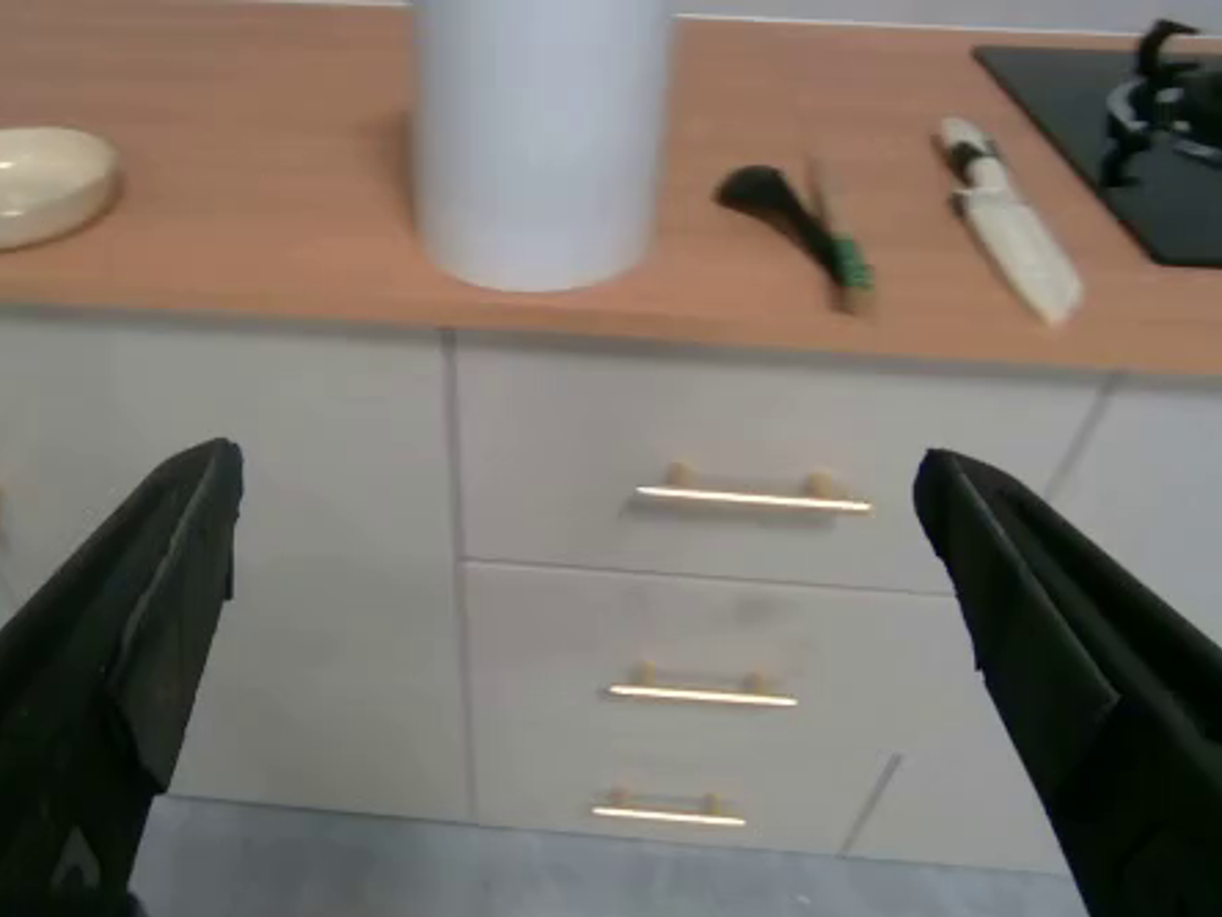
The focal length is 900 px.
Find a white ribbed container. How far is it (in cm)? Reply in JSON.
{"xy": [543, 70], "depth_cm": 44.7}
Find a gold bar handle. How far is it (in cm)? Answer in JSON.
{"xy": [827, 497], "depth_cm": 62.2}
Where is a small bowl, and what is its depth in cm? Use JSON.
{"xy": [6, 169], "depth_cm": 61.2}
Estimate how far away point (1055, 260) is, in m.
0.538
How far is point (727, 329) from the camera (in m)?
0.530
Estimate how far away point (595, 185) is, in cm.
50.0
